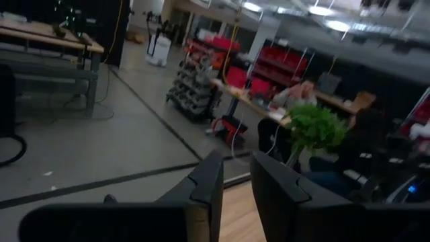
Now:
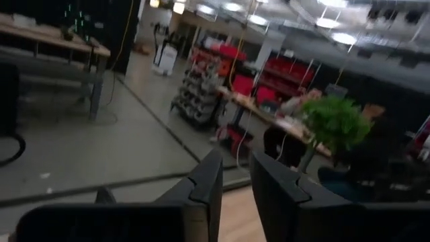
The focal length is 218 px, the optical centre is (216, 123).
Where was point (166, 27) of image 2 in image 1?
[159, 16]
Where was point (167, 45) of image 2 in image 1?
[160, 35]
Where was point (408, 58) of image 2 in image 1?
[401, 46]
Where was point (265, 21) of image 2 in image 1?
[259, 8]
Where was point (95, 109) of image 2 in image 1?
[91, 105]
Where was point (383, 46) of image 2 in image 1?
[377, 33]
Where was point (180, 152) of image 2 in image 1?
[177, 145]
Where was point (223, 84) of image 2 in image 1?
[217, 76]
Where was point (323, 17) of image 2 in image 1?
[317, 4]
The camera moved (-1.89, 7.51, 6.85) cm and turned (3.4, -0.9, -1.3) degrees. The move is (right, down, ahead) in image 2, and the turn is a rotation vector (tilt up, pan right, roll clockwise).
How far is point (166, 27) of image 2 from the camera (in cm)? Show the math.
Match in image 1: (159, 16)
Lens distortion: small
Corrected for the turn = (159, 16) rotated by (-3.4, 0.9, 1.3) degrees = (166, 31)
Parallax in y = 31 − 27 = 4 px, too small to triangulate
Depth ≈ 564.0 cm
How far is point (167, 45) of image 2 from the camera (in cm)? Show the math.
Match in image 1: (160, 35)
Lens distortion: small
Corrected for the turn = (160, 35) rotated by (-3.4, 0.9, 1.3) degrees = (167, 49)
Parallax in y = 49 − 45 = 4 px, too small to triangulate
Depth ≈ 575.7 cm
